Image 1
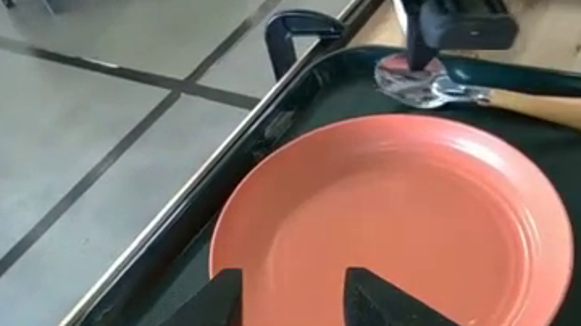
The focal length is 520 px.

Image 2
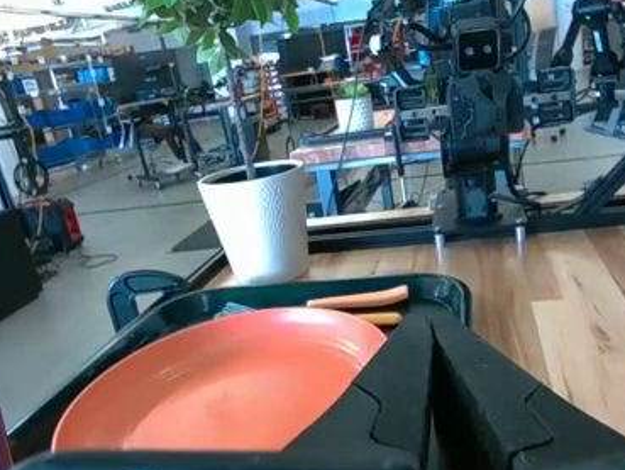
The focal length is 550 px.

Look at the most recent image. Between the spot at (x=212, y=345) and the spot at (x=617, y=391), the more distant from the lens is the spot at (x=212, y=345).
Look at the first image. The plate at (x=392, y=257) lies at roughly 0.40m from the camera.
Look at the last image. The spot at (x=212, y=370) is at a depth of 0.51m.
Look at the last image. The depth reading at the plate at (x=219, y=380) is 0.50m.
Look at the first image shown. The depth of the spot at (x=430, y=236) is 0.41m.
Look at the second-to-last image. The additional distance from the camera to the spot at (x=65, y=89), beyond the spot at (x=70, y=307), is 1.08m.
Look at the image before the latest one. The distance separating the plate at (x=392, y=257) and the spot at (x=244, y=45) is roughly 2.27m.
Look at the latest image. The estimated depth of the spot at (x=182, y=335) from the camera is 0.53m.
